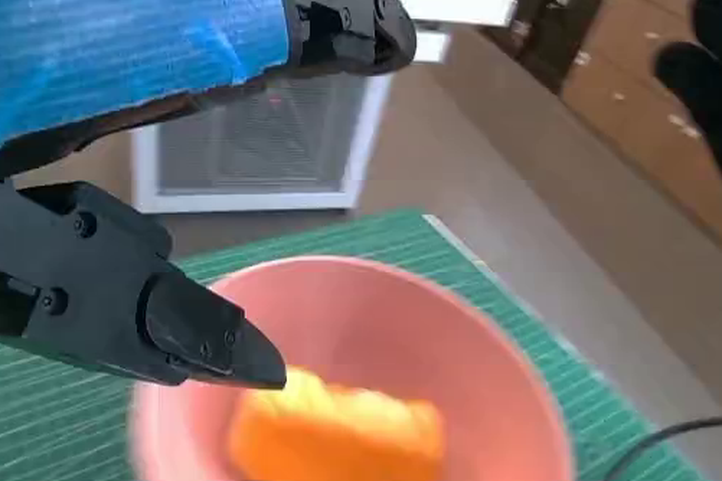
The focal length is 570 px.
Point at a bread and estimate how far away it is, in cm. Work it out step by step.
Location: (340, 442)
Edge pixels: (232, 416), (443, 470)
Apparent size = sqrt((443 - 232)^2 + (470 - 416)^2) = 218 px
Real size: about 10.5 cm
Depth = focal length * real size / apparent size = 570 * 10.5 / 218 = 27.5 cm
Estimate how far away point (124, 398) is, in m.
0.338
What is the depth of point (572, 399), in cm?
39.6
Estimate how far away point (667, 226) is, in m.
1.949
